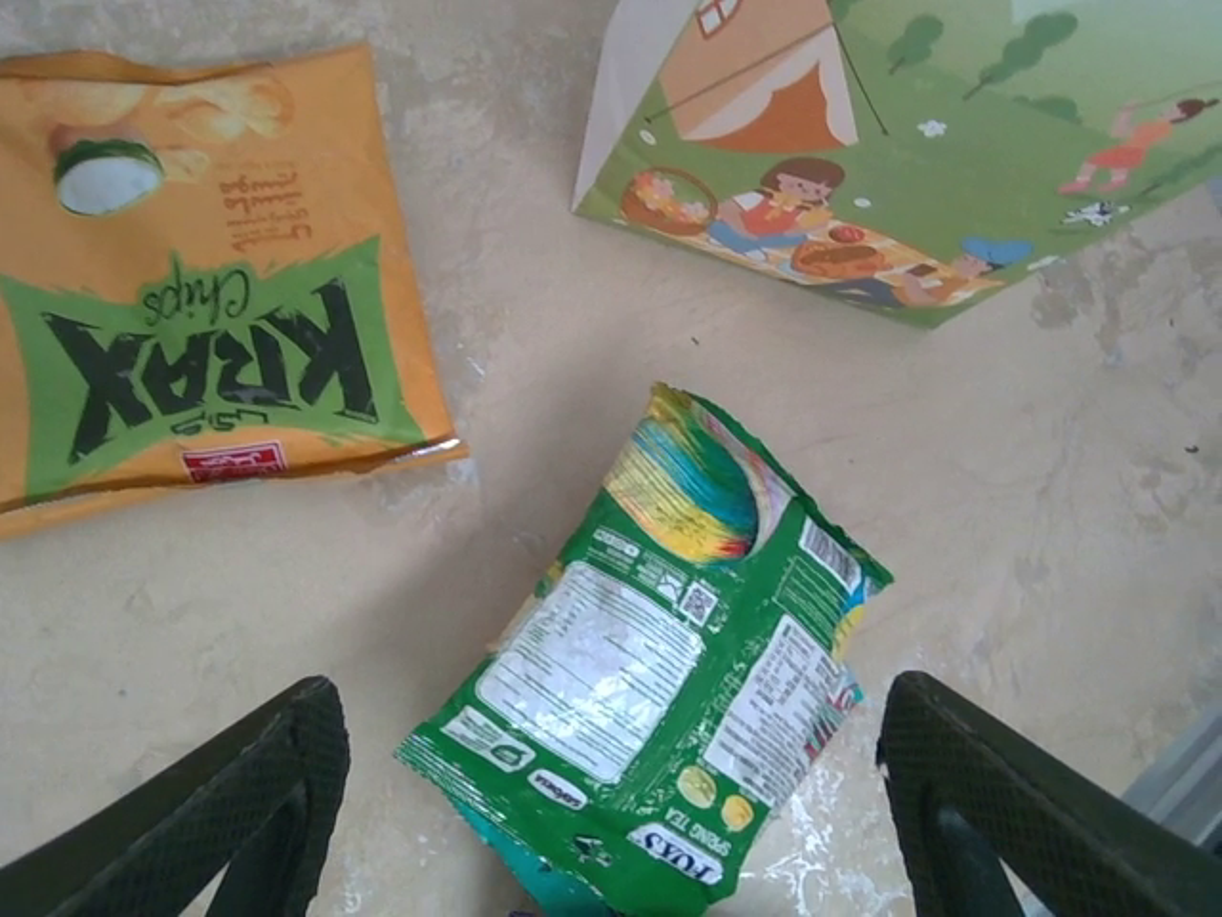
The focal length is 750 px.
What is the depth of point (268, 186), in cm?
26.4
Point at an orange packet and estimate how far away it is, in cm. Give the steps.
Location: (193, 287)
Endpoints: (158, 67), (231, 479)
Span in the image = sqrt((231 - 158)^2 + (479 - 67)^2) = 418 px
Actual span: about 14.8 cm
Depth = focal length * actual span / span in the image = 750 * 14.8 / 418 = 26.6 cm
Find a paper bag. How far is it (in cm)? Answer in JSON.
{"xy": [917, 172], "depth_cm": 27.0}
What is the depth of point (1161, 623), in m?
0.42
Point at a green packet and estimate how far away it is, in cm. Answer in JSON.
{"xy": [659, 660], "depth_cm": 24.8}
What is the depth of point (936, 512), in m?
0.38
